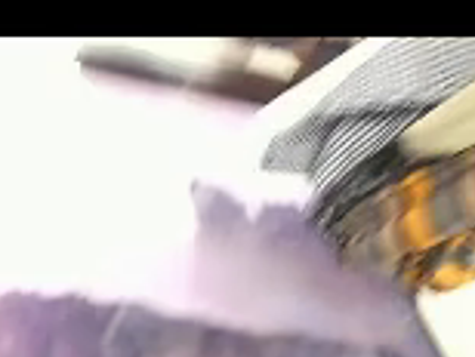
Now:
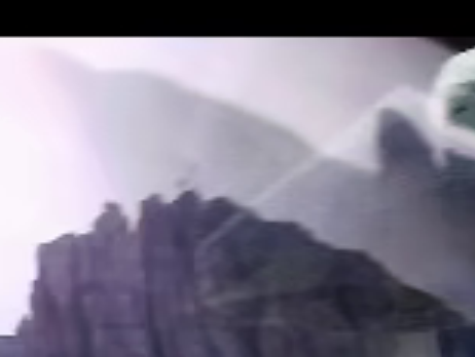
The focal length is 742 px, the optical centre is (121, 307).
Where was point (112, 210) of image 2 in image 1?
out of view
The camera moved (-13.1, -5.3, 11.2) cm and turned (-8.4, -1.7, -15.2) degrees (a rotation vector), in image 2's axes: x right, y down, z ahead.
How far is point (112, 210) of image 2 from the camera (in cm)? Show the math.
Match in image 1: out of view, so can't triangulate
Depth by eye: about 57.4 cm
